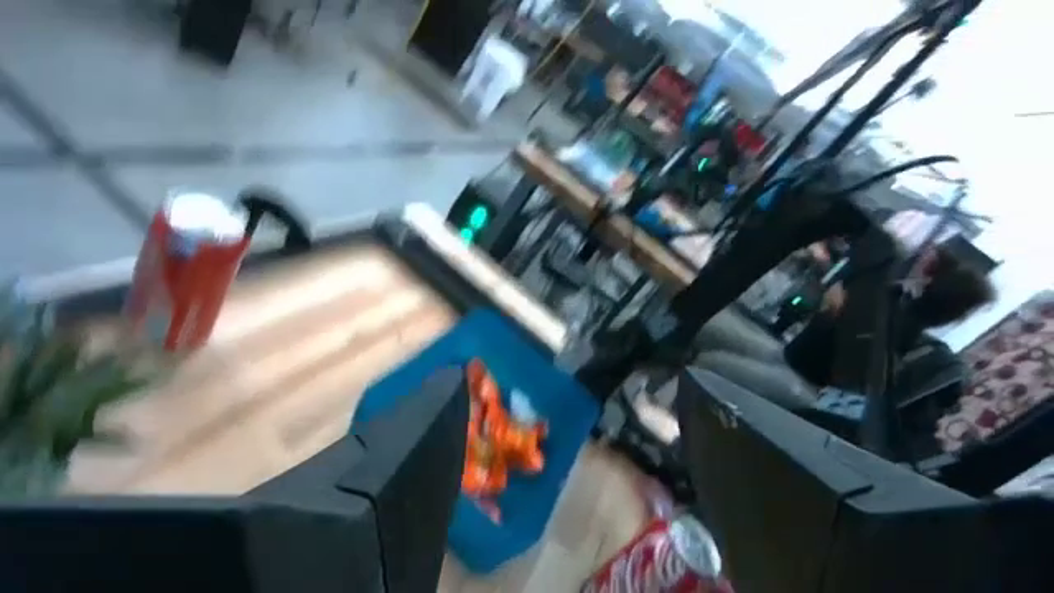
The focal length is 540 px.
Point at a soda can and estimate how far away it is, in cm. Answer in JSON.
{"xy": [195, 246], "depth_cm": 37.8}
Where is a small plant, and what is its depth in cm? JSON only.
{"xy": [60, 384], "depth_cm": 27.1}
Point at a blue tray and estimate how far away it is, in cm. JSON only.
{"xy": [485, 542], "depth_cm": 42.4}
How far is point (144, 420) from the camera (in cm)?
38.2
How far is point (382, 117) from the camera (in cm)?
380.6
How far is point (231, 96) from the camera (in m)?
2.740
